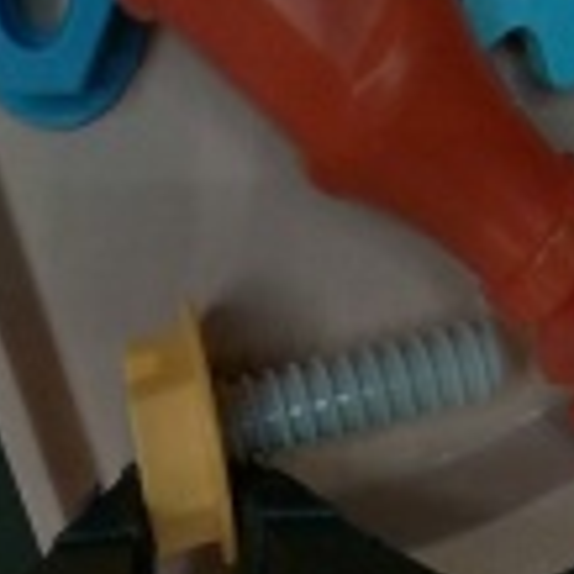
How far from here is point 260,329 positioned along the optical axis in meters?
0.132

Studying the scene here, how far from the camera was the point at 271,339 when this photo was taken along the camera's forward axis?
13.2 cm

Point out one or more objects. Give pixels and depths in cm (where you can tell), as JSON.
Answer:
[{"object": "red screwdriver", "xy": [423, 92]}, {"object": "grey bolt", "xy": [413, 376], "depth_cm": 12.5}, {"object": "yellow nut", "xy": [176, 434]}]

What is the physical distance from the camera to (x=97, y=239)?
0.128 meters

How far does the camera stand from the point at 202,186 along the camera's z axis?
0.128m

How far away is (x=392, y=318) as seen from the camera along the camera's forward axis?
0.431ft

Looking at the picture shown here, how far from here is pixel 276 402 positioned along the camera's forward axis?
12.5 cm
